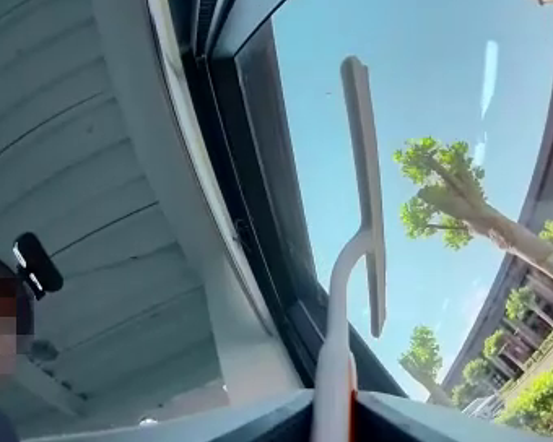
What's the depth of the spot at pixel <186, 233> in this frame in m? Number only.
1.48

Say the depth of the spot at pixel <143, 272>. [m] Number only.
1.64

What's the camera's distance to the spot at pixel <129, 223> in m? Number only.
1.51

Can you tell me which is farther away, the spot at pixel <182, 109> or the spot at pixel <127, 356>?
spot at pixel <127, 356>

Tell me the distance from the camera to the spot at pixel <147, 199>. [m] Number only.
1.49

